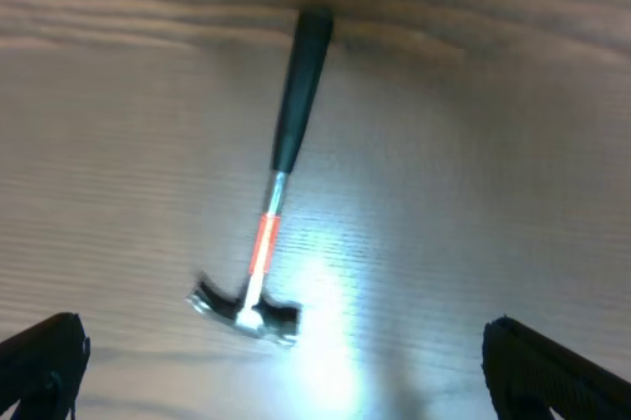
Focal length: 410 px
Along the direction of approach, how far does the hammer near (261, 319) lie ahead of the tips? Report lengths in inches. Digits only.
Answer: 4.3
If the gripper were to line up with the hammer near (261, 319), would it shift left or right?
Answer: left
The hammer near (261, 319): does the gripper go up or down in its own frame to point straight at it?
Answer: down
